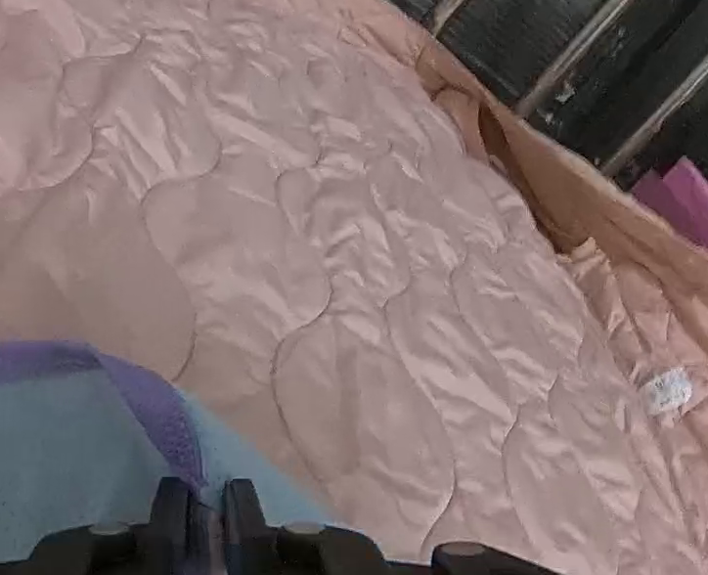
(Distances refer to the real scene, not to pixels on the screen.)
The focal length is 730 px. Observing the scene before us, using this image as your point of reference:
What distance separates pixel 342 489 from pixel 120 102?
188mm

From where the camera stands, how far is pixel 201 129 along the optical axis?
0.338 meters

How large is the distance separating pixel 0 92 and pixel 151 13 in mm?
174

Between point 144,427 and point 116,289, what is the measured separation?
5.8 cm

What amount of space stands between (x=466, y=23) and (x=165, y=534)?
701 mm

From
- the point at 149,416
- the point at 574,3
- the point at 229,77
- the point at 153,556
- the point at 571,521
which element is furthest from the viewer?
the point at 574,3

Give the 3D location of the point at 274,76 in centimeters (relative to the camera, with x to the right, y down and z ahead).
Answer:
(-4.7, -13.3, 44.9)

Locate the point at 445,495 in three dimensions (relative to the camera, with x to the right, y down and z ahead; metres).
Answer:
(0.036, 0.077, 0.268)

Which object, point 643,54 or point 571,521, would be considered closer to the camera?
point 571,521

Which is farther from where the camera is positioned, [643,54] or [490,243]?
[643,54]

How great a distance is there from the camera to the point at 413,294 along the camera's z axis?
0.363 metres

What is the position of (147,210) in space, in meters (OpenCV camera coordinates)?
(-0.076, -0.029, 0.263)

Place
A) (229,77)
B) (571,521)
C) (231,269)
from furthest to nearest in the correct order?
(229,77) → (571,521) → (231,269)

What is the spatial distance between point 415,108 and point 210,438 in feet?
1.521

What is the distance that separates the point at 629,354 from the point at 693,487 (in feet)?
0.351

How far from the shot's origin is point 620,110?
787 mm

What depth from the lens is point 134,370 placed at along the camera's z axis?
0.635 feet

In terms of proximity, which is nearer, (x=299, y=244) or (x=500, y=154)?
(x=299, y=244)

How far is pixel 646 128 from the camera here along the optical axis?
0.753 m

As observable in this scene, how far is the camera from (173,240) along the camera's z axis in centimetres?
26.2

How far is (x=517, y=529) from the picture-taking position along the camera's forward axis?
0.937ft

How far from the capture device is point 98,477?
16.8 centimetres

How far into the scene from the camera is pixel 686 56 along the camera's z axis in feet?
2.393
